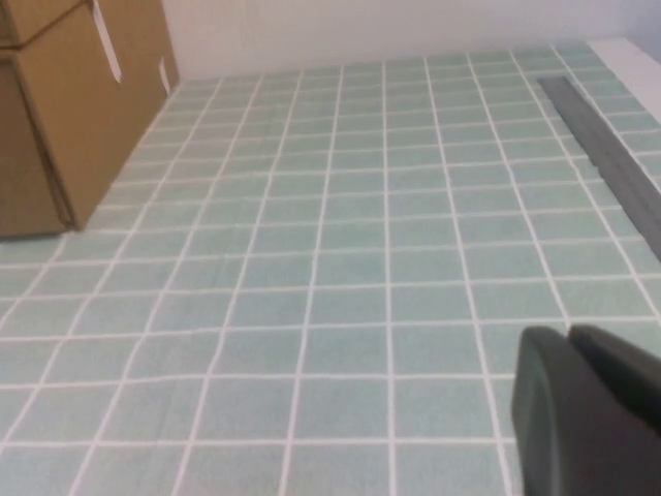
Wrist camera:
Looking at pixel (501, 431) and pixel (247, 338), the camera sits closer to pixel (501, 431).
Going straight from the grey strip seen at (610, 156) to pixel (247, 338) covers 33 cm.
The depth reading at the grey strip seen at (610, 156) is 50 cm.
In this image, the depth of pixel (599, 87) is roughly 62 cm.
